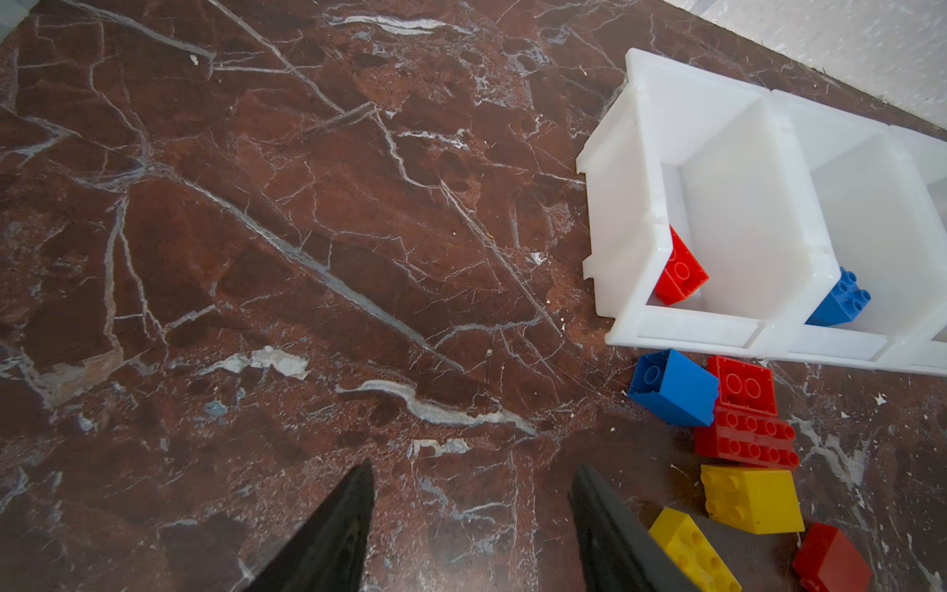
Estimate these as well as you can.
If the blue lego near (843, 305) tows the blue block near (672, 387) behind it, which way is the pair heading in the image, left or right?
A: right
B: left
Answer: A
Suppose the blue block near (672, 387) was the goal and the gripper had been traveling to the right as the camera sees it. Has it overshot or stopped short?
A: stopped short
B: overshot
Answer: A
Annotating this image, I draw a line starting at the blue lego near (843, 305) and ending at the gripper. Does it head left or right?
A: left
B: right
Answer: A
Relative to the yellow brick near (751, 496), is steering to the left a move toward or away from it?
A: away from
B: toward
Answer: A
